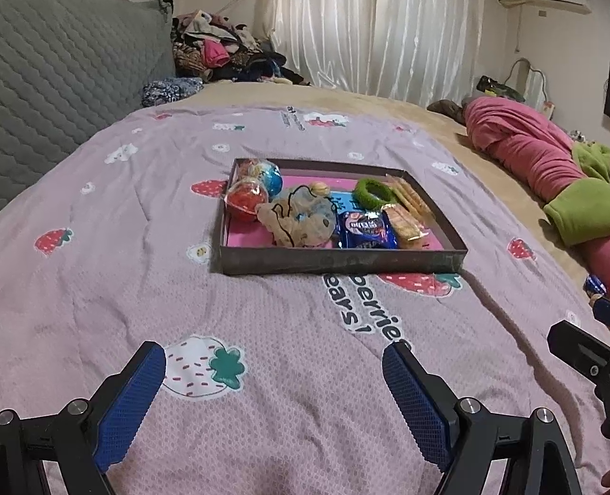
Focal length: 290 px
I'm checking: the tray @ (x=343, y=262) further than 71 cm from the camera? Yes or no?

no

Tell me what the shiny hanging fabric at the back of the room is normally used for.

Covering a window

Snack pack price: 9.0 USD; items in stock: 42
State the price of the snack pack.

9.0 USD

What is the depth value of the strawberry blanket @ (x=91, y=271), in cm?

27.0 cm

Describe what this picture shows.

A robot gripper's view of a bed with a strawberry-print cover, on which sits a tray of small items, with piled clothes and a curtain in the background.

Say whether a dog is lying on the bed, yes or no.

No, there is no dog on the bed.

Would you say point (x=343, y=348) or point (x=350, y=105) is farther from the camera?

point (x=350, y=105)

